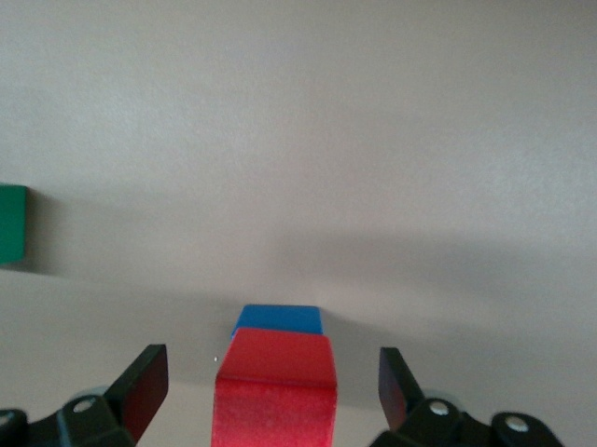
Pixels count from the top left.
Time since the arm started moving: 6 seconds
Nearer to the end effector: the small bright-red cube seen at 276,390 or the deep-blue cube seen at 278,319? small bright-red cube
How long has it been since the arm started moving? 6 seconds
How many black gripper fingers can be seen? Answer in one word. Two
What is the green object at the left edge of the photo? It looks like a green block, partly cut off by the edge of the view.
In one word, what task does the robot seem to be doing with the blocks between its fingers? Stacking
